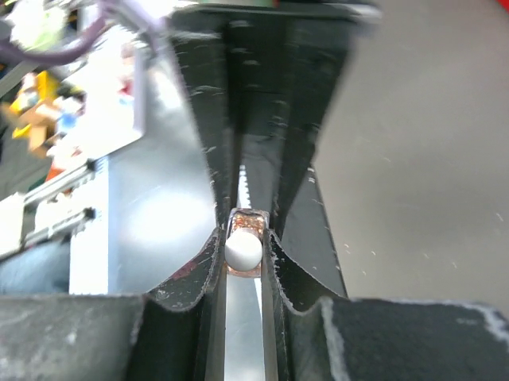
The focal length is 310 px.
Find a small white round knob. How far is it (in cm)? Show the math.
Location: (242, 248)
Edge pixels: (243, 229), (243, 271)
Size in the image = 271 - 229 = 42 px
True size ~ 1.7 cm
Distance = focal length * true size / size in the image = 310 * 1.7 / 42 = 12.5 cm
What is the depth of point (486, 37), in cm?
39.7
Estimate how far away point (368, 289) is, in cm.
39.6
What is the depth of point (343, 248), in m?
0.423
